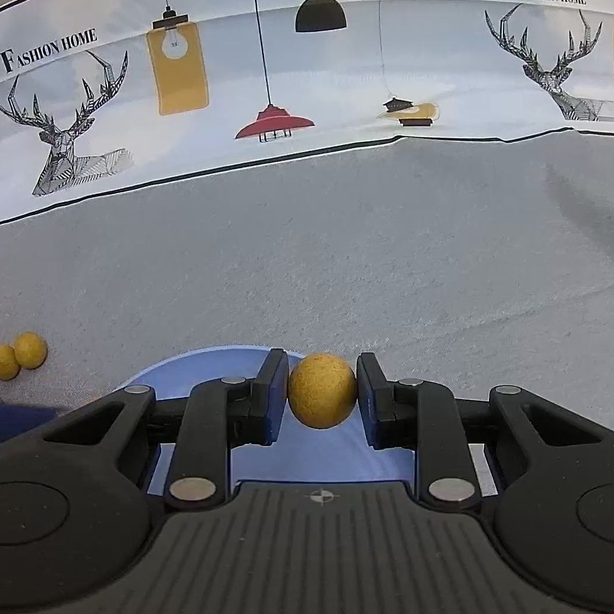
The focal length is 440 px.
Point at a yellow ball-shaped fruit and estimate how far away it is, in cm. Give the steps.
Location: (322, 383)
Edge pixels: (321, 352), (321, 428)
Size in pixels = 428 − 352 = 76 px
Actual size ≈ 2.4 cm
Depth = focal length × actual size ÷ size in pixels = 440 × 2.4 ÷ 76 = 13.9 cm
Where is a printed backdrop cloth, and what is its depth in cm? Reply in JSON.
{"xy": [554, 96], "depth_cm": 47.7}
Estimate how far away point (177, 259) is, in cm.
33.0
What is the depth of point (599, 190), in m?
0.344
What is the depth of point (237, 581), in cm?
4.0
